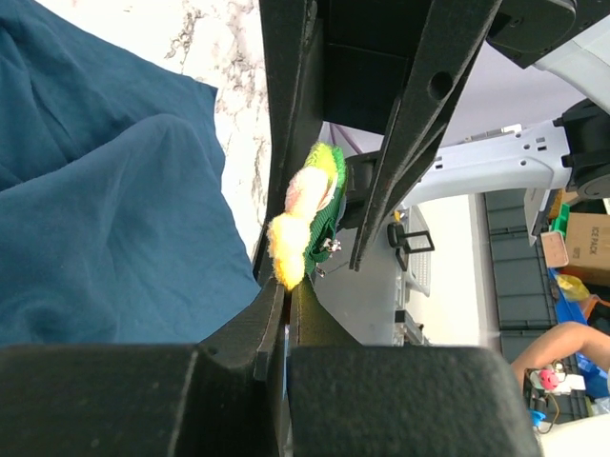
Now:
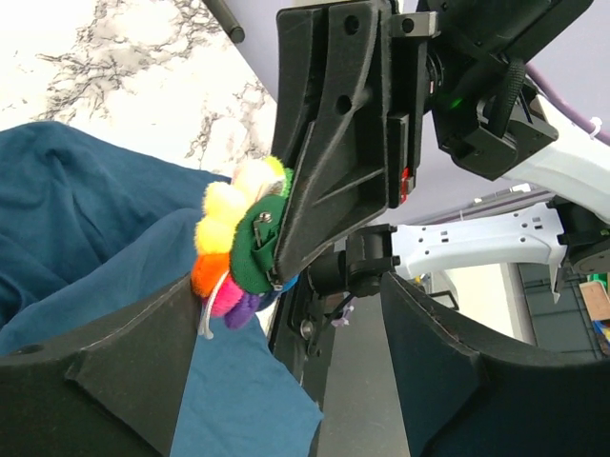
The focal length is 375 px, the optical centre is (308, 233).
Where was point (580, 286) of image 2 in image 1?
[542, 235]
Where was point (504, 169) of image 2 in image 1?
moved
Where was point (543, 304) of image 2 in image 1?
[505, 250]
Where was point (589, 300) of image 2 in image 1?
[548, 249]
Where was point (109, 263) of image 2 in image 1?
[88, 156]
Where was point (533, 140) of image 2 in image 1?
moved
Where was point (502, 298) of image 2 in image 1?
[468, 243]
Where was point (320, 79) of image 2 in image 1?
moved
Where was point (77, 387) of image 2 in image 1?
on the gripper
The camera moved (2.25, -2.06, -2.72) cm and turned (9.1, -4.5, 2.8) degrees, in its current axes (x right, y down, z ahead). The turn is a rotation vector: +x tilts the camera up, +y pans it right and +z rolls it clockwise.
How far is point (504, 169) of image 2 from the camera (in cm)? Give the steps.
Match in image 1: it moved, so can't triangulate
Estimated depth: about 27.3 cm
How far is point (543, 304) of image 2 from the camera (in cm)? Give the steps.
Match in image 1: (505, 250)
Lens distortion: small
Corrected for the turn = (505, 250) rotated by (-9.1, 4.5, -2.8) degrees = (551, 302)
Shift in x = 551 - 543 = 8 px, too small to triangulate
Estimated depth: about 219.5 cm
